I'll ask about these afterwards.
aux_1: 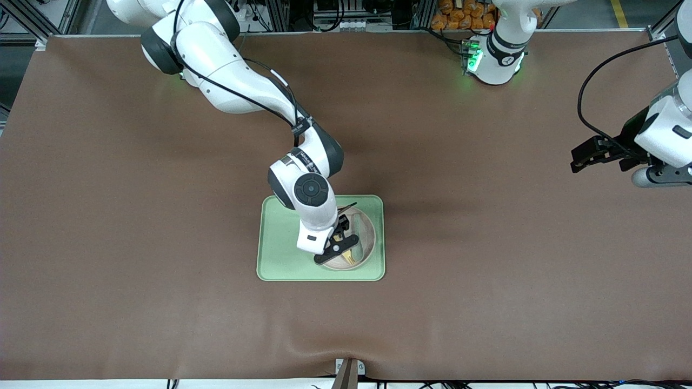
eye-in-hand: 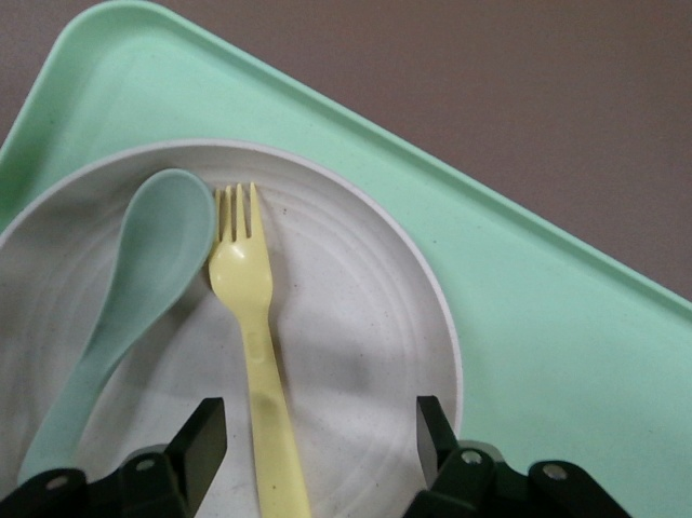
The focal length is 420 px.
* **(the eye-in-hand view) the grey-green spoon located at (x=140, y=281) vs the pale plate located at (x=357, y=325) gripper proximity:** The pale plate.
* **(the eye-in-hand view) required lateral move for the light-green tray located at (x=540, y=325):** Right.
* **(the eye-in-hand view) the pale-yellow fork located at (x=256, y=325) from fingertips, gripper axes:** Left: 2.7 centimetres, up: 3.2 centimetres, forward: 1.3 centimetres.
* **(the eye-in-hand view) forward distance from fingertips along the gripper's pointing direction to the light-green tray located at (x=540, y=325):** 3.0 centimetres.
